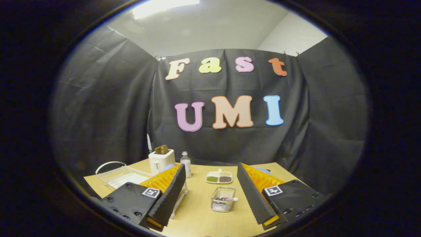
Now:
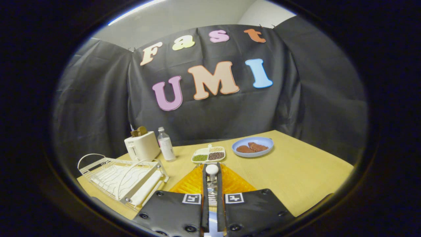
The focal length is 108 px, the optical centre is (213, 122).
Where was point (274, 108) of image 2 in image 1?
[279, 143]
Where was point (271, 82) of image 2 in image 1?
[282, 121]
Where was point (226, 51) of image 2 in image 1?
[248, 84]
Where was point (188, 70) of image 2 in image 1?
[212, 99]
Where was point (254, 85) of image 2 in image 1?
[267, 122]
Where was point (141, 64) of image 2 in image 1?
[166, 78]
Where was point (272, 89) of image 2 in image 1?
[282, 127]
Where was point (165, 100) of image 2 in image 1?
[185, 121]
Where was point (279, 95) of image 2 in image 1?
[286, 133]
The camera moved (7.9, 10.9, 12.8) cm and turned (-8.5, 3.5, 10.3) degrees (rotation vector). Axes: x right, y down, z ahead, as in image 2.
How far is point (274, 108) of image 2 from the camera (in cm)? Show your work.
In image 1: (279, 143)
Lens distortion: too large to triangulate
Depth: about 68.7 cm
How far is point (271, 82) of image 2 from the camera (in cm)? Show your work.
In image 1: (282, 121)
Lens distortion: too large to triangulate
Depth: about 68.5 cm
